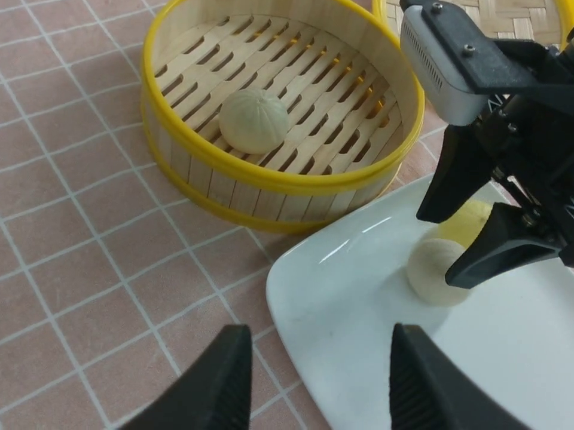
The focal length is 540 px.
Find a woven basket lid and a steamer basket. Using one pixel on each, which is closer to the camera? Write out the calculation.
Woven basket lid: pixel (508, 18), depth ≈ 57.7 cm
Steamer basket: pixel (309, 49), depth ≈ 48.5 cm
Compare the depths: 48.5 < 57.7
Closer: steamer basket
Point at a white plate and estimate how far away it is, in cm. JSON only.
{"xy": [532, 336], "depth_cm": 41.6}
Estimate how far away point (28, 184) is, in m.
0.384
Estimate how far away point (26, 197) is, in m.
0.378
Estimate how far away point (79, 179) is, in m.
0.395
